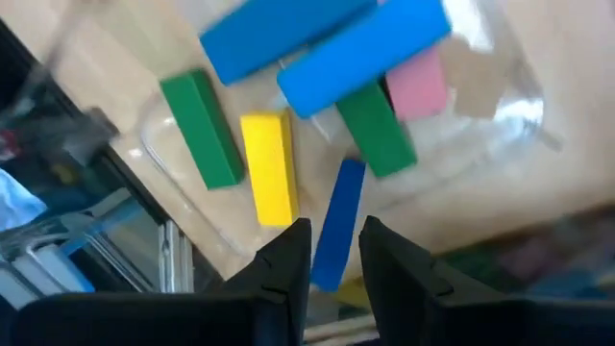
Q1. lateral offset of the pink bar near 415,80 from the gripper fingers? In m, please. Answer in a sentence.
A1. The left-right offset of the pink bar near 415,80 with respect to the end effector is 0.040 metres right.

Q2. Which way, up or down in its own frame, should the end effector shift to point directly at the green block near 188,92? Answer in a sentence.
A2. In the end effector's frame, pointing straight at the green block near 188,92 requires the gripper to move up.

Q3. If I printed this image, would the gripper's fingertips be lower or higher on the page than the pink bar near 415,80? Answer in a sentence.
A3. In the image, the gripper's fingertips appear lower than the pink bar near 415,80.

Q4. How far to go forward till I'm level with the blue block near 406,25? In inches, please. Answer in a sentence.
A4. Projected onto the approach axis, the distance from the fingertips to the blue block near 406,25 comes to 1.7 inches.

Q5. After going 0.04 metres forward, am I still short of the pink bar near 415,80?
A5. Yes.

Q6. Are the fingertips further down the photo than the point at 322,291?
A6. No.

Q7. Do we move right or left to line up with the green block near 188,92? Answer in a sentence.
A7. From the hand's current position, the green block near 188,92 is to the left.

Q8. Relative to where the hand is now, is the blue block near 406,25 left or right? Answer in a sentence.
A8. The lateral correction needed for the blue block near 406,25 is to the right.

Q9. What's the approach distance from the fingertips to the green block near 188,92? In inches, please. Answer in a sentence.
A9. The forward distance from the fingertips along the approach axis to the green block near 188,92 is 3.7 inches.

